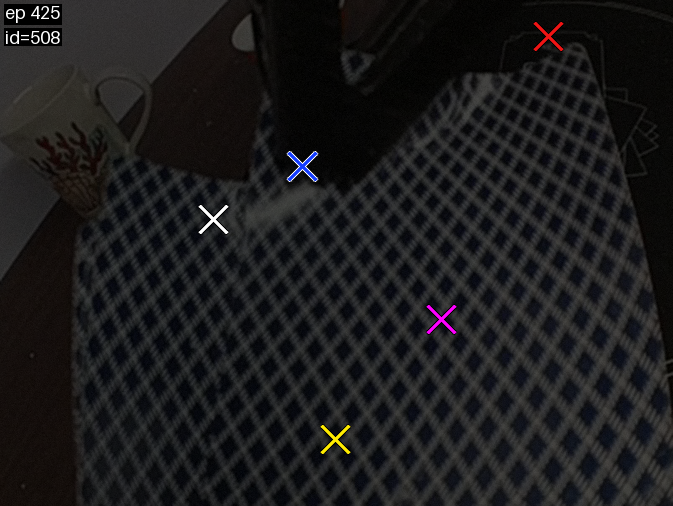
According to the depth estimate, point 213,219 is 80 mm from the camera.
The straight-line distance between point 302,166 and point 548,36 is 452 mm.
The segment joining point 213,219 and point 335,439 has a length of 35 mm.
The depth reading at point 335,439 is 65 mm.
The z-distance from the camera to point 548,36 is 453 mm.
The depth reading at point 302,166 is 86 mm.
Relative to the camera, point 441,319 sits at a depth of 71 mm.
